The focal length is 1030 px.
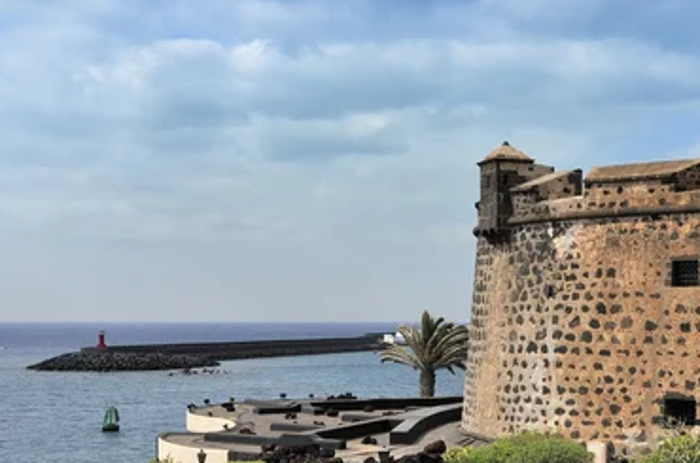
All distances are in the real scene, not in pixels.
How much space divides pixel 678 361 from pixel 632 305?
1855 millimetres

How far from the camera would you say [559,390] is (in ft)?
88.9

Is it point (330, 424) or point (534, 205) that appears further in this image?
point (330, 424)

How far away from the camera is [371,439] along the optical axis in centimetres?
3218

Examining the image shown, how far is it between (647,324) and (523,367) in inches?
159

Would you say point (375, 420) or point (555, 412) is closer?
point (555, 412)

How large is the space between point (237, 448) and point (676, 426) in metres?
12.3

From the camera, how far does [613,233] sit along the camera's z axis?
26.6m

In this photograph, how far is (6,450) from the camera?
67.1 metres

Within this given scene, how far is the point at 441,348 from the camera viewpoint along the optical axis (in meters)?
48.1

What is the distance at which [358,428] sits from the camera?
1346 inches

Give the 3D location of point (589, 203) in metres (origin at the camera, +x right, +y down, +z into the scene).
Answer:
(6.36, -0.76, 27.02)

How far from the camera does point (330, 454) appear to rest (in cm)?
2855

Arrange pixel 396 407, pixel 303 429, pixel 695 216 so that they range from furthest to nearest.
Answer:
pixel 396 407 → pixel 303 429 → pixel 695 216

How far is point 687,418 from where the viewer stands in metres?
25.2

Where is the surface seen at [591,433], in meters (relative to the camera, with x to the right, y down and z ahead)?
(6.30, 5.29, 26.33)

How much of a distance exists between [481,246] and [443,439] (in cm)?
614

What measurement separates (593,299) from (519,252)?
10.2 ft

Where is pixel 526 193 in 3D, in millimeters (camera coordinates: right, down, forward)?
(5038, -1080, 29089)

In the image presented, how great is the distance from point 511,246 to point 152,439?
46.7 meters

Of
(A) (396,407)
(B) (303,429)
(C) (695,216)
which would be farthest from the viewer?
(A) (396,407)

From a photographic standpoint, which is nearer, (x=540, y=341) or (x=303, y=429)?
(x=540, y=341)

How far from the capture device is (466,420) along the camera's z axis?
31.7 meters
